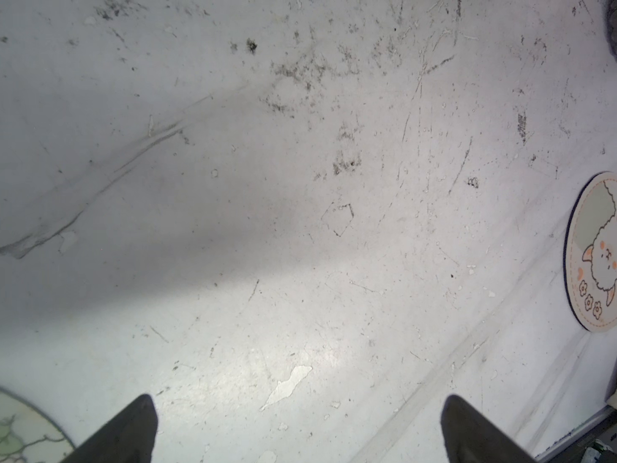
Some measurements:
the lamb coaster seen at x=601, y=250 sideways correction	Right: 0.348 m.
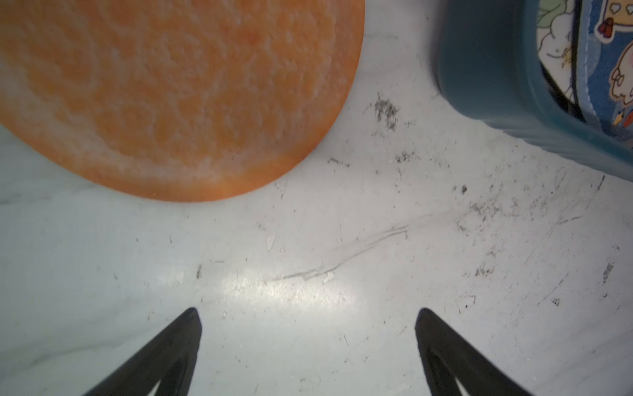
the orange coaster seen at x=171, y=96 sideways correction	Left: 0.078 m.
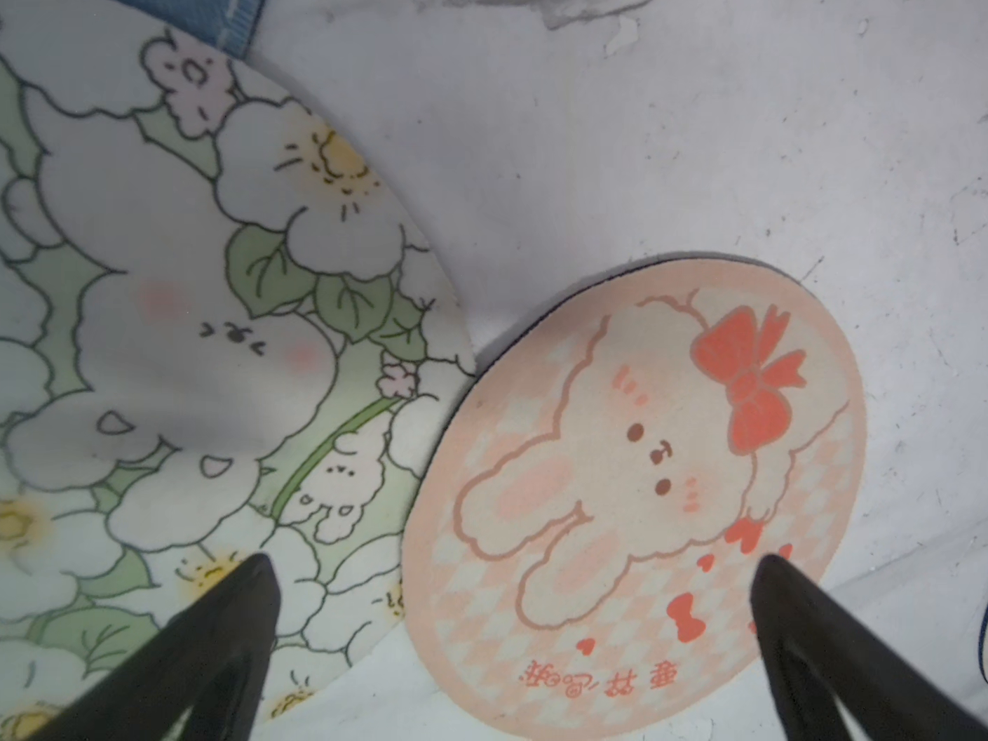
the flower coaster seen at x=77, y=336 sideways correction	Left: 0.094 m.
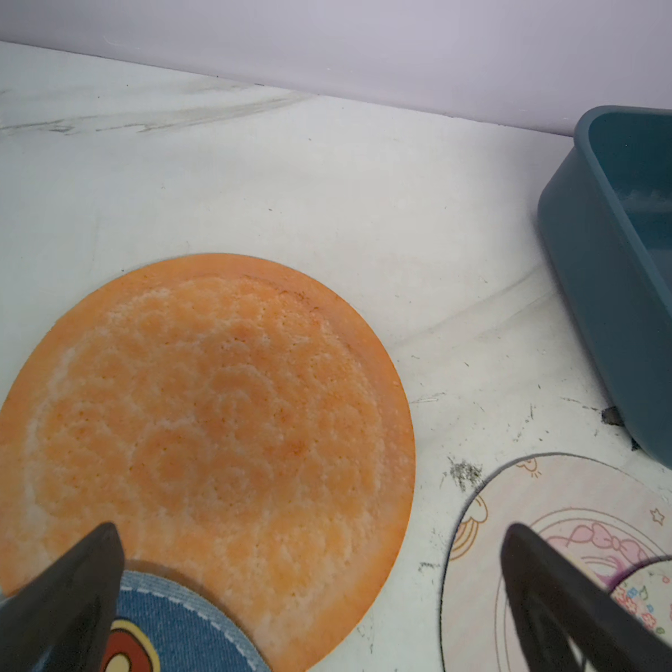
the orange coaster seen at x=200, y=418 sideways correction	Left: 0.063 m.
